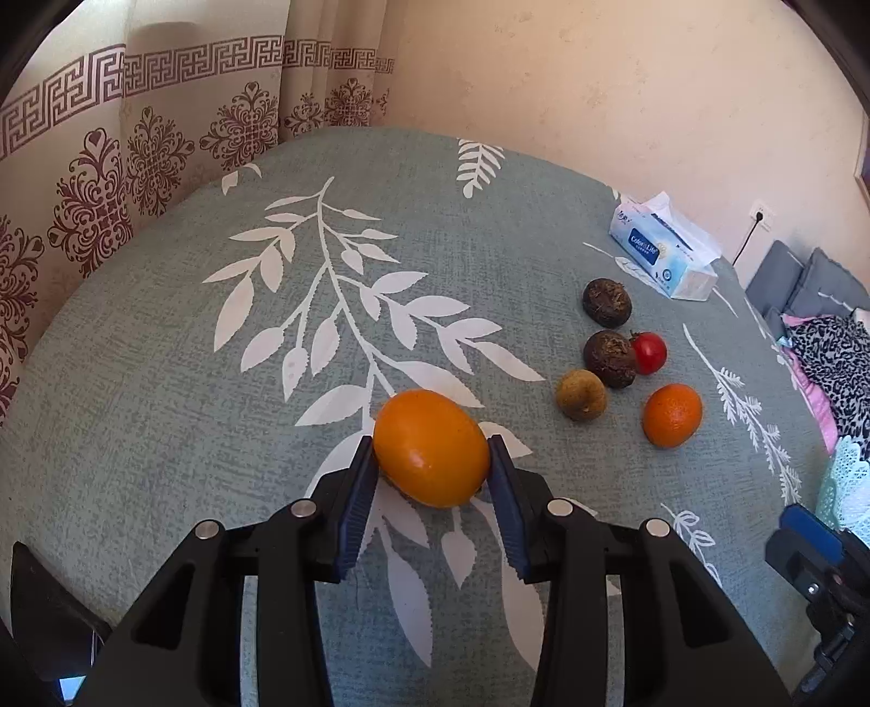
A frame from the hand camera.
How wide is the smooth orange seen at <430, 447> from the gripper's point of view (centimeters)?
Roughly 4.2cm.
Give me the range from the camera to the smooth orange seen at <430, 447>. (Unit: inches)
Roughly 4.0in.
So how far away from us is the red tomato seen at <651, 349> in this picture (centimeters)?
Roughly 18.8cm.
